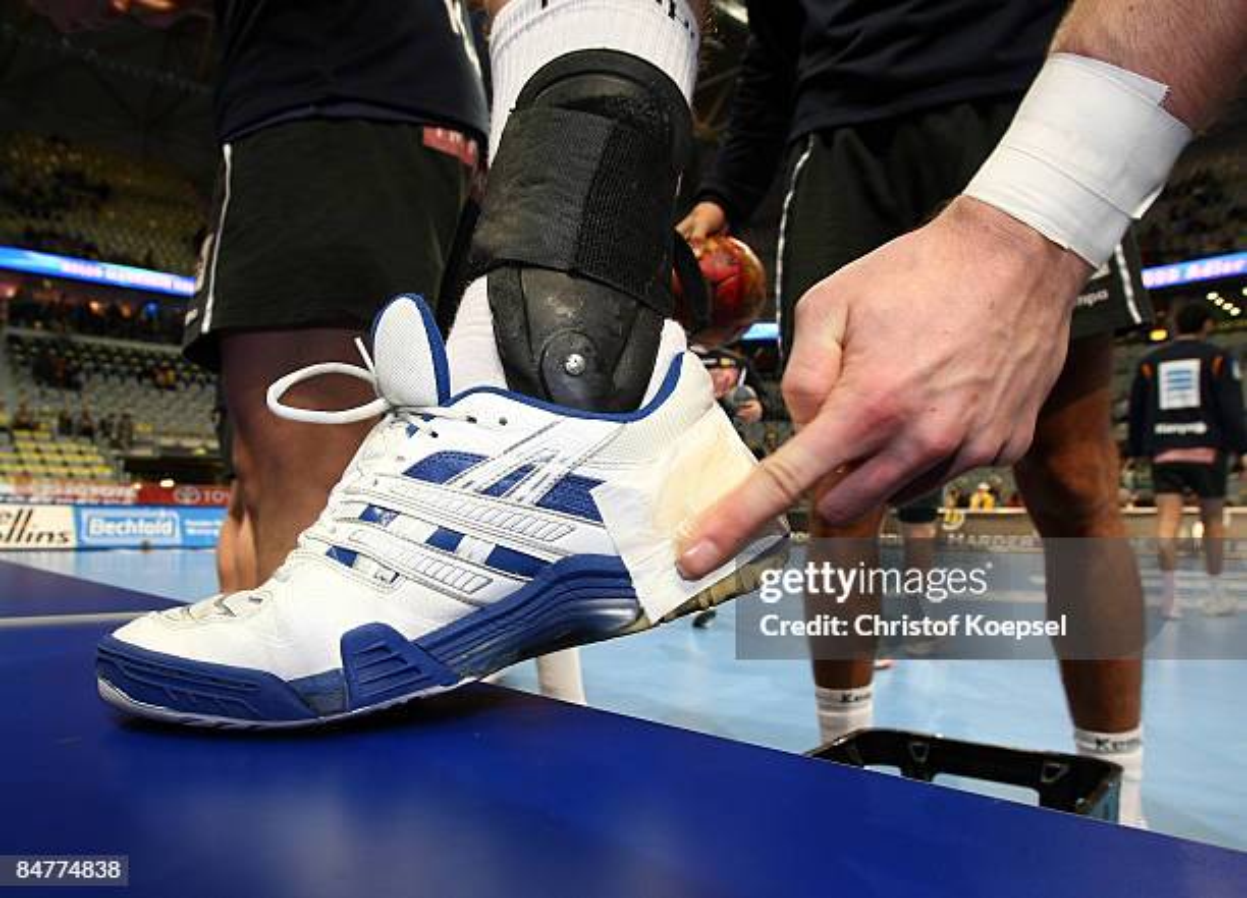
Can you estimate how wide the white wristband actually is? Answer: 65 mm.
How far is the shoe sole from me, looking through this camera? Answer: 550 mm.
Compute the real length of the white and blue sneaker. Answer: 299 mm.
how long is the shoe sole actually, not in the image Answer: 306 mm.
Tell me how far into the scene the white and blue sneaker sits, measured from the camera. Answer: 544 mm.
